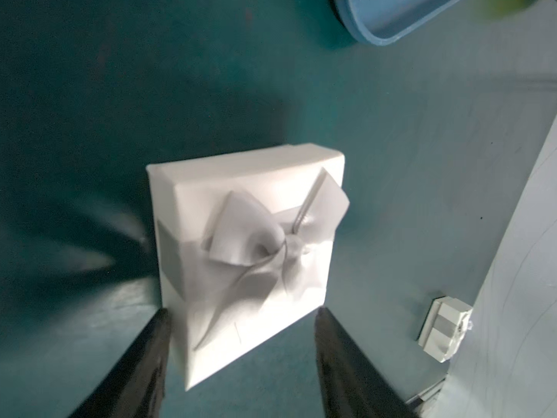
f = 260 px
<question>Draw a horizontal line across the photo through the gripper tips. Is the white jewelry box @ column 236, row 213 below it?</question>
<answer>no</answer>
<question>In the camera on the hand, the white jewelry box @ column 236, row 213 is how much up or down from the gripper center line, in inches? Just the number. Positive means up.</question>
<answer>+1.5</answer>
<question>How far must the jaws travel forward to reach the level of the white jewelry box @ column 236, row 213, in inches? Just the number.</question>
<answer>0.4</answer>
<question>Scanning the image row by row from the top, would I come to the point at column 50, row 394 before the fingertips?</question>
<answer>no</answer>
